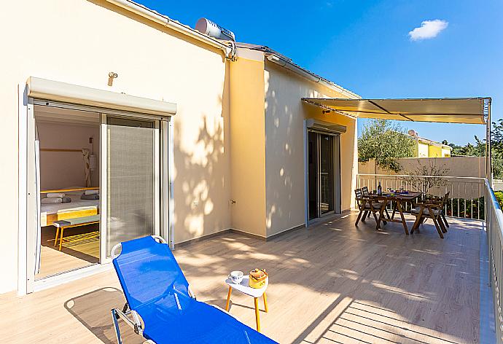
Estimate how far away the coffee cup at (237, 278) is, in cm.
328.9
